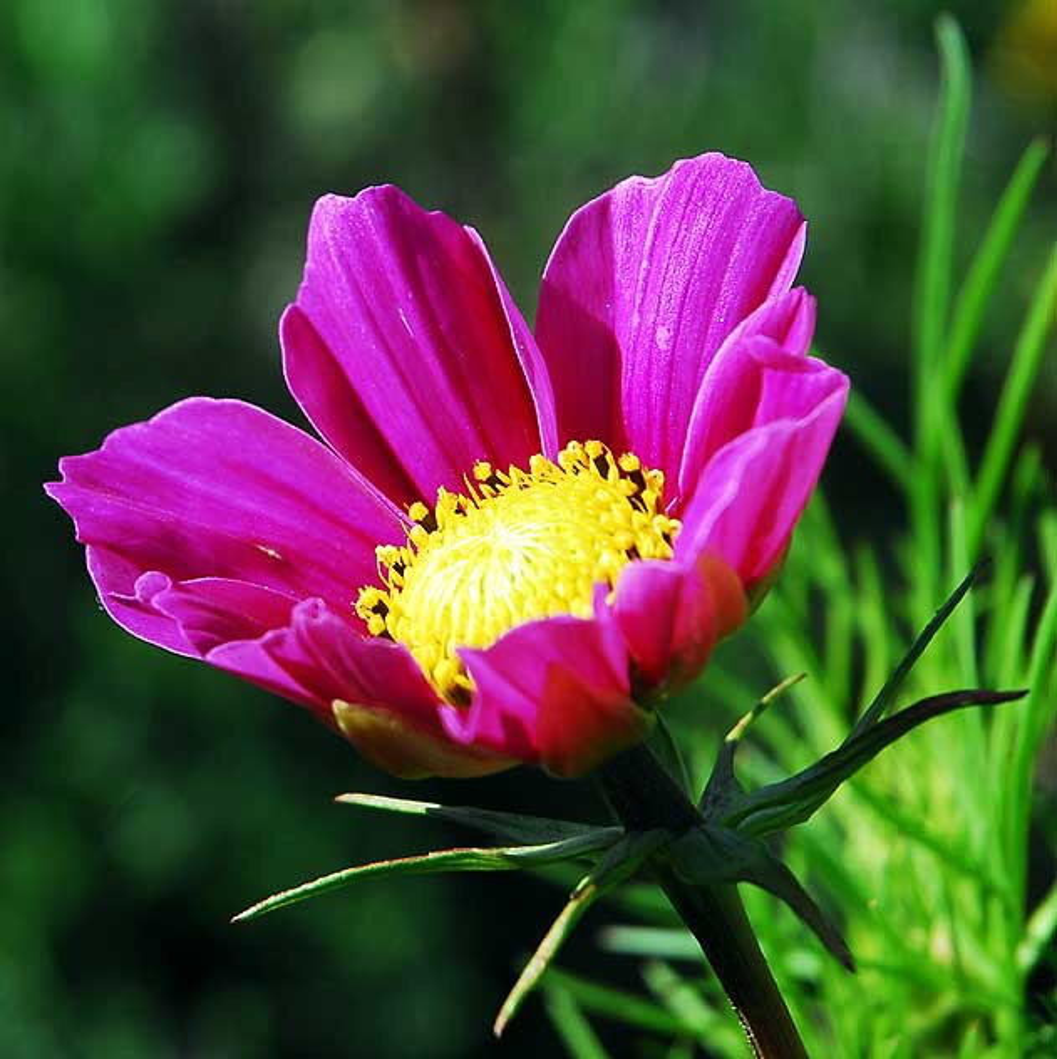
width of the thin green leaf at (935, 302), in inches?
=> 0.1 in, roughly.
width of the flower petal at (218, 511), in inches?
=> 0.6 in, roughly.
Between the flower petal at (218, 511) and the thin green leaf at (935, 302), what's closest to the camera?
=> Pretty sure it's the flower petal.
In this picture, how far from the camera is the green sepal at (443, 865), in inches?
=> Approximately 5.1 in.
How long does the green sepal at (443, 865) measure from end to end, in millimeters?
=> Estimated 20 mm.
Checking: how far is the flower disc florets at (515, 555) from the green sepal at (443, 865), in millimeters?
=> Best guess: 26 mm.
